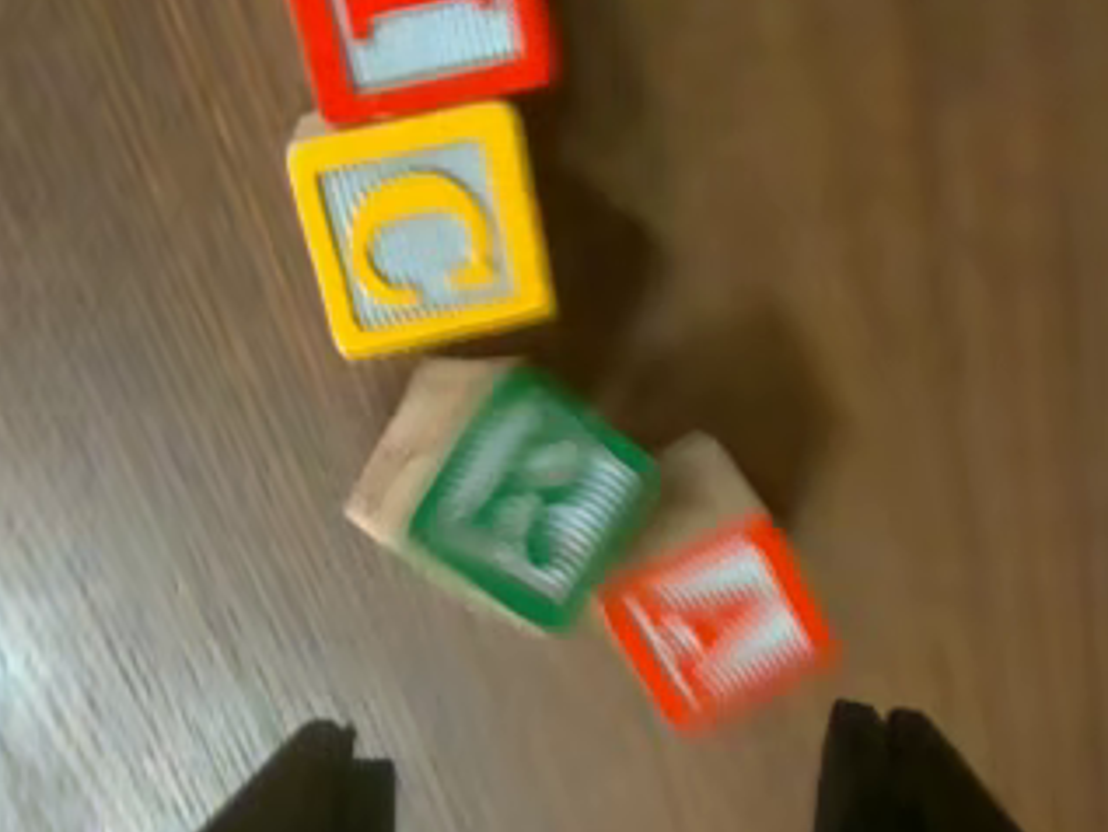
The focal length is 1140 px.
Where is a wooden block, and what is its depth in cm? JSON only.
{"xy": [707, 603], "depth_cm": 17.6}
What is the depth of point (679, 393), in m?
0.196
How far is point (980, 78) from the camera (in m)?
0.184
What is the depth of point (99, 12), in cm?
16.4
